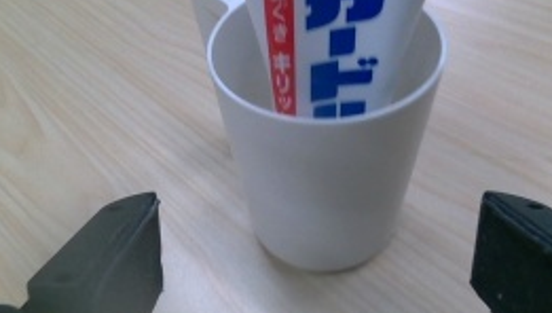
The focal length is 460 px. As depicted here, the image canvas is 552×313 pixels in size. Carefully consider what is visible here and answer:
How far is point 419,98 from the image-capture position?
0.434ft

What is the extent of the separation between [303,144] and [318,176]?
17 millimetres

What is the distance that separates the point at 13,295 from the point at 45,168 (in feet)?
0.26

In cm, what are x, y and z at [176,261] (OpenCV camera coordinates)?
(-4.6, 4.9, 21.2)

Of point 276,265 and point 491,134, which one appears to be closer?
point 276,265

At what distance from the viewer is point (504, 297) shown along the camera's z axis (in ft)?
0.28

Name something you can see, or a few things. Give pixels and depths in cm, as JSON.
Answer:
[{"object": "white cup", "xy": [326, 140], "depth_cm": 13.4}, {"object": "toothpaste tube", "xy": [337, 26], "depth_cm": 12.6}]

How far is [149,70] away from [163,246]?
0.14 metres

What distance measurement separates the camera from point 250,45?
0.581ft

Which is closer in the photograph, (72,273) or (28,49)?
(72,273)

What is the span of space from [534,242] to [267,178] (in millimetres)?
95

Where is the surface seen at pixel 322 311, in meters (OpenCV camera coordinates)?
(0.020, 0.066, 0.190)

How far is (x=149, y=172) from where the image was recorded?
9.90 inches

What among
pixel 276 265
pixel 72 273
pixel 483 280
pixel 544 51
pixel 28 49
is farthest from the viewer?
pixel 28 49

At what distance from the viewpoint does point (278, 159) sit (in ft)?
0.48

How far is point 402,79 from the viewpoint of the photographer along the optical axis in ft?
0.58

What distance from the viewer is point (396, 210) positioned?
0.609ft

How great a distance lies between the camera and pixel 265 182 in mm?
163
